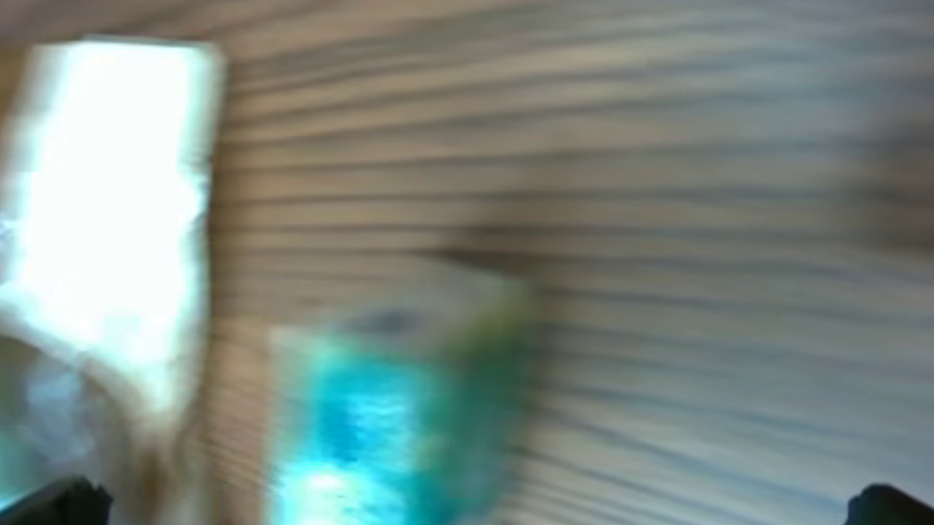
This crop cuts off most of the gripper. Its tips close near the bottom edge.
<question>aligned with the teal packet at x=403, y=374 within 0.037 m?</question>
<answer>yes</answer>
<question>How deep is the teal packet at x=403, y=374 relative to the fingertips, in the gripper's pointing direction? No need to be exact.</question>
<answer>3 cm</answer>
